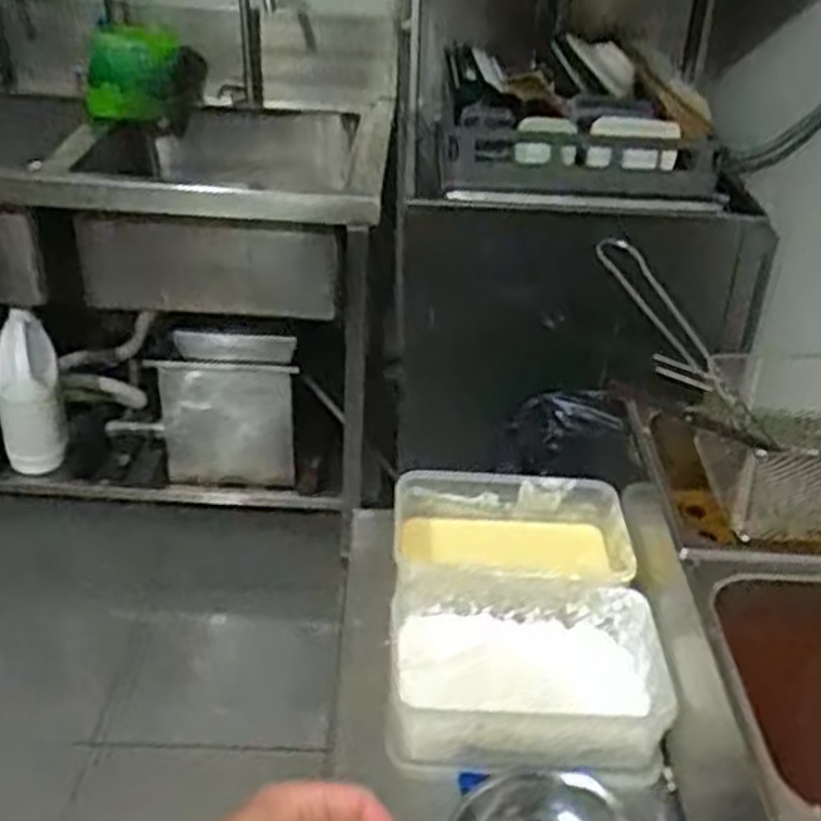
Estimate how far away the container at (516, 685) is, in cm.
92.3
